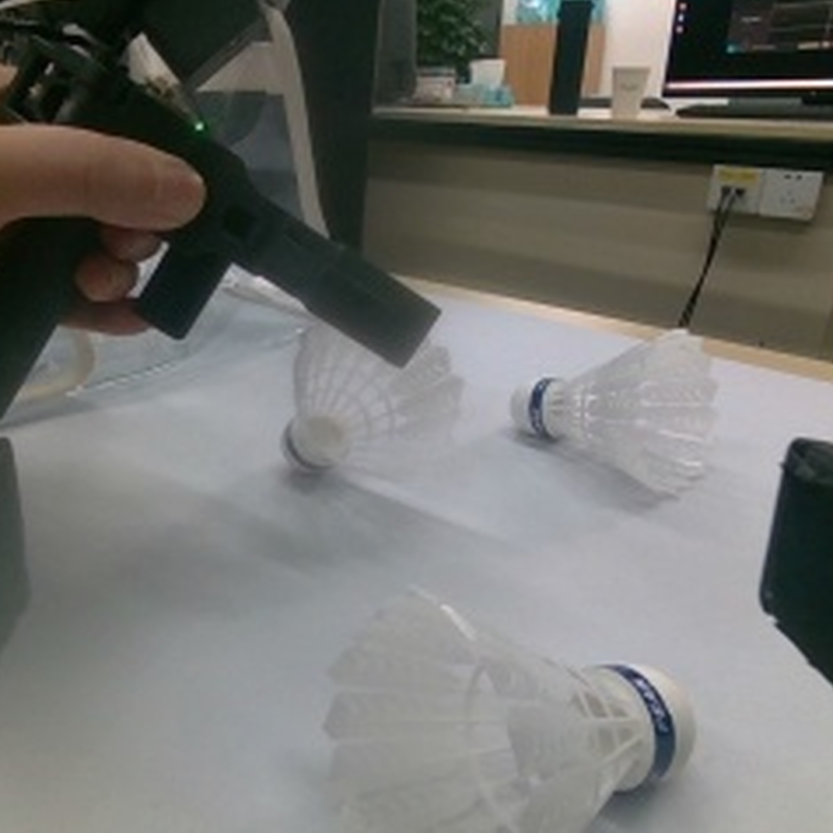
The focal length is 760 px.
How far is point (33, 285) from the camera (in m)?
0.227
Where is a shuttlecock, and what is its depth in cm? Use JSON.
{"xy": [596, 736], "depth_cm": 14.5}
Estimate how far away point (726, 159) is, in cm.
135.9
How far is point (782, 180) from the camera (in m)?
1.308
